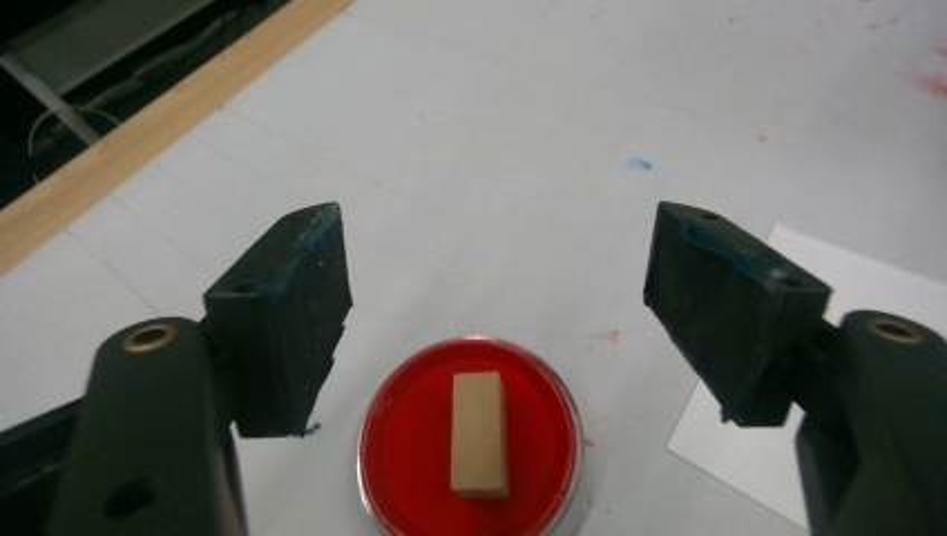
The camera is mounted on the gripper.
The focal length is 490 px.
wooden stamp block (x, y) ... (479, 434)
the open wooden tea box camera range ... can't see any open wooden tea box
